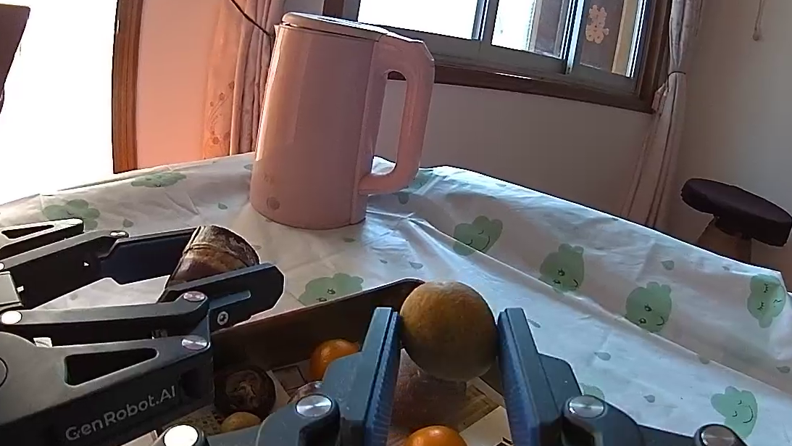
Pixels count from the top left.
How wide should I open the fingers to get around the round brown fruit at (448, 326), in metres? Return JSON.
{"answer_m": 0.023}
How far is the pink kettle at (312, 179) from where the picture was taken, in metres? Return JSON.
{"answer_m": 0.443}
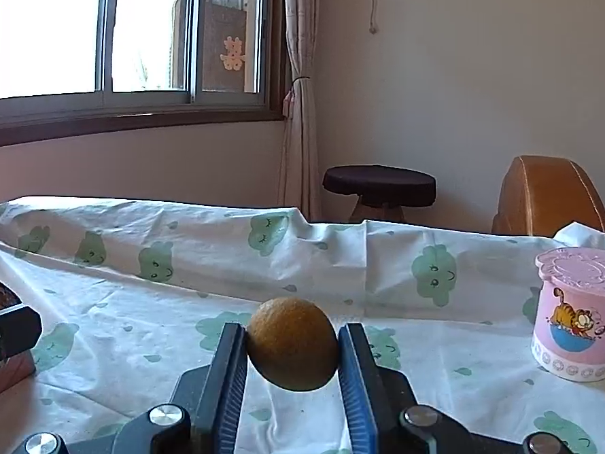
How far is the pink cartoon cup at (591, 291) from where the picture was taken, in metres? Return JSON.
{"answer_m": 0.237}
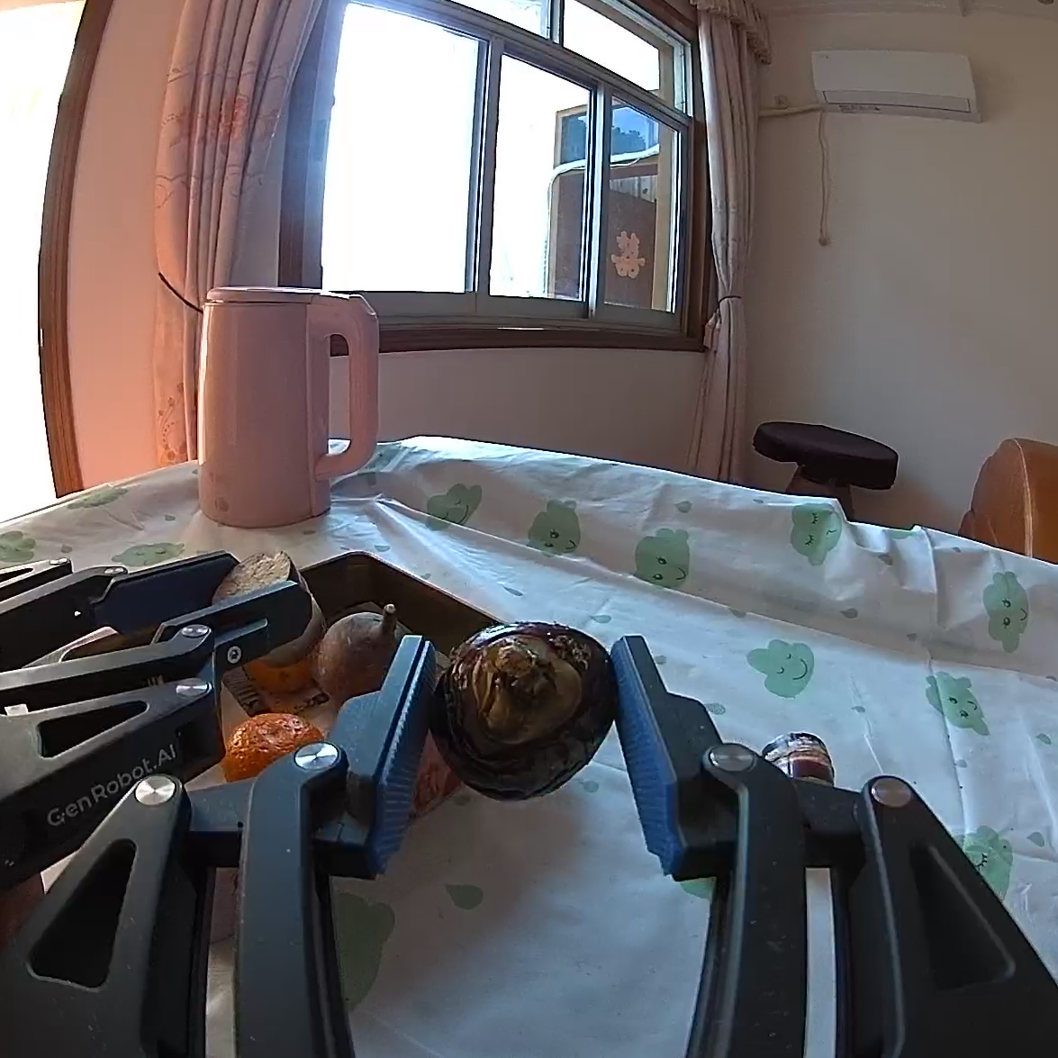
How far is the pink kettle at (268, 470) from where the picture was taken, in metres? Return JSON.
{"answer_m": 0.461}
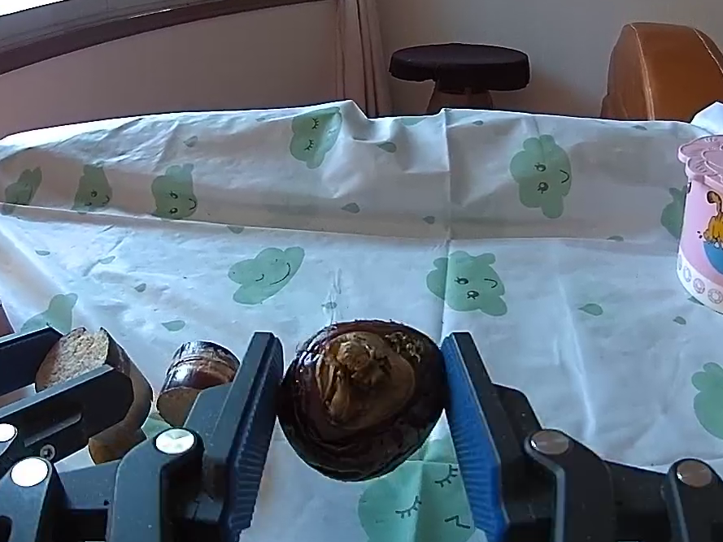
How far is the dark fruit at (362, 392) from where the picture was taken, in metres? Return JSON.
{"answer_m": 0.100}
